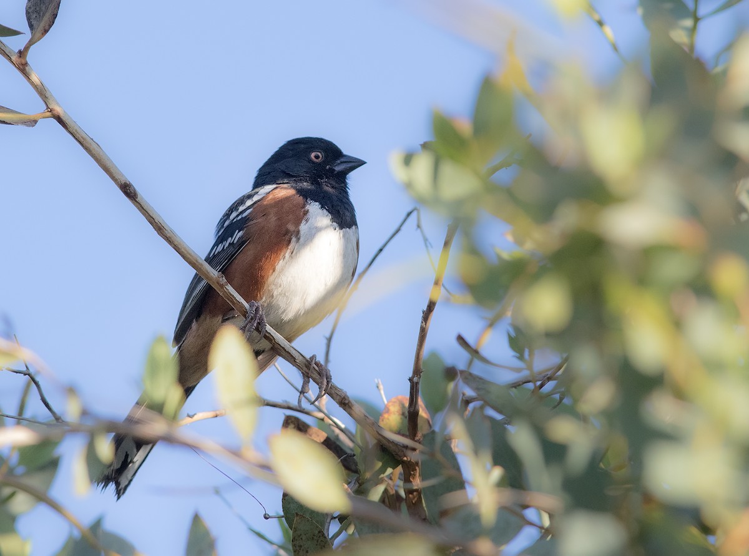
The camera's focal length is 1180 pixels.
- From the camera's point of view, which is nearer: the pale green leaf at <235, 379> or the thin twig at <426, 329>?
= pale green leaf
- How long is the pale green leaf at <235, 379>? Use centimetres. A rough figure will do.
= 4
